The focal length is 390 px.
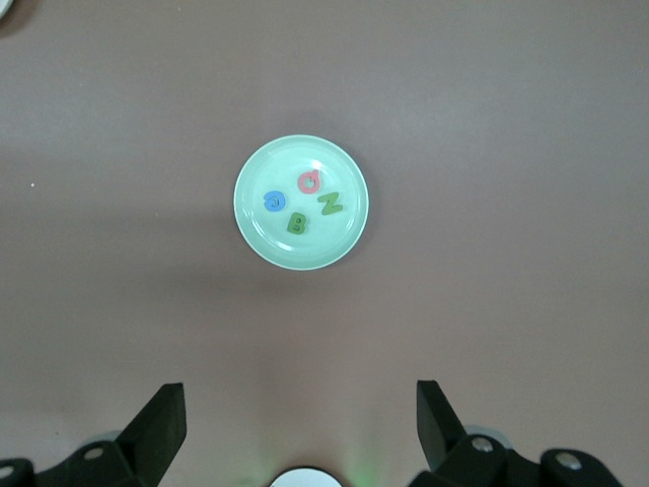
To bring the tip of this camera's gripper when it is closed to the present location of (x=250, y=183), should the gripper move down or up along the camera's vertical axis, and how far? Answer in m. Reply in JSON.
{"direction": "up", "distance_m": 0.152}

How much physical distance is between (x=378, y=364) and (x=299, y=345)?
0.135 metres

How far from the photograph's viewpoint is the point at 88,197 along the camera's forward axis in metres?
0.613

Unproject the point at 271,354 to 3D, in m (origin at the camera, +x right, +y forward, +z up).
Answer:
(-0.093, 0.655, -0.183)

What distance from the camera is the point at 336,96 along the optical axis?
56.8cm

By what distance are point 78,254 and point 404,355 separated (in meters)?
0.557

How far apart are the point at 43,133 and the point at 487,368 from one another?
0.795 metres

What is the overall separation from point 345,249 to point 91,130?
0.425 metres

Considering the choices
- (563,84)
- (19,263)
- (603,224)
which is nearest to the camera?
(563,84)

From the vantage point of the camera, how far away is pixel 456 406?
0.660 m

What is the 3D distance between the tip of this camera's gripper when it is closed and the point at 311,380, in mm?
527

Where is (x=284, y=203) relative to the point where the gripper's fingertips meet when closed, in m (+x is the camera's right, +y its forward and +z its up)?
(-0.054, 0.434, 0.123)

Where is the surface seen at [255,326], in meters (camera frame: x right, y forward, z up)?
(-0.118, 0.646, -0.133)

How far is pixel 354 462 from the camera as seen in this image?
691 mm

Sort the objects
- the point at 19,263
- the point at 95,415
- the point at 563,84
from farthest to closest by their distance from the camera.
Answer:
the point at 95,415 > the point at 19,263 > the point at 563,84

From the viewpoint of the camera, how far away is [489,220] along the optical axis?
1.951 ft

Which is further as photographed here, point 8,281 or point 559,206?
point 8,281

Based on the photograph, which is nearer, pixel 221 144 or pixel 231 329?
pixel 221 144

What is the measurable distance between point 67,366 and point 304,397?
16.40 inches

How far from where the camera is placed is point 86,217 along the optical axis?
2.034 feet

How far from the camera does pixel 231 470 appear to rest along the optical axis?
2.316 feet

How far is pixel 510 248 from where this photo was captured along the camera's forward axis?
0.602m

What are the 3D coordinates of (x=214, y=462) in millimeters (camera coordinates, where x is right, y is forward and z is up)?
(-203, 704, -392)

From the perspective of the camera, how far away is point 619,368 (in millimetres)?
635

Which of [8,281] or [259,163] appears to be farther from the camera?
[8,281]

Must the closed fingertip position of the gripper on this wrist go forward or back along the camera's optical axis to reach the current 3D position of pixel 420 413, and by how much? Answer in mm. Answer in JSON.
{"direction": "back", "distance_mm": 25}

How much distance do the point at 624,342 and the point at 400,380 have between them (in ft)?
1.195
